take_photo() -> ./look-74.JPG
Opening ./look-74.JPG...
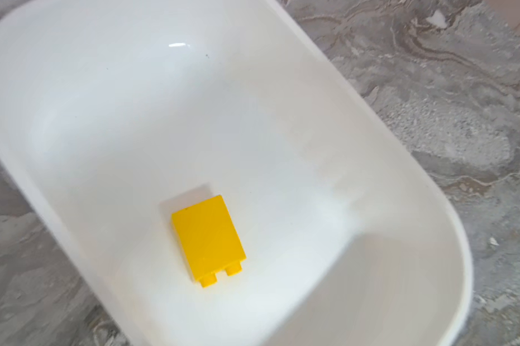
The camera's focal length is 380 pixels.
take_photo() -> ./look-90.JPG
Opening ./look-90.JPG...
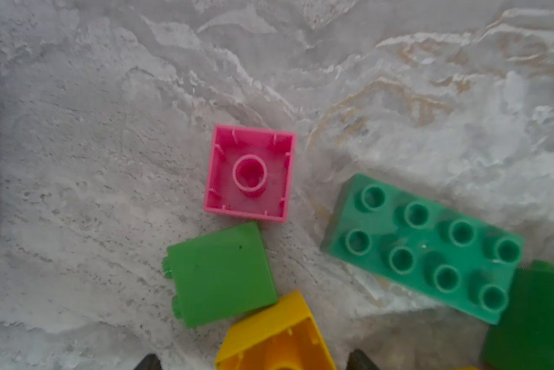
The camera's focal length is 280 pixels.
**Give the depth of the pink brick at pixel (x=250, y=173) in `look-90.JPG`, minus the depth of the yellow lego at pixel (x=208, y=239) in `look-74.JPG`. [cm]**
-10.1 centimeters

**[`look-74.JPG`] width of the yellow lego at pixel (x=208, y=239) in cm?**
3.2 centimeters

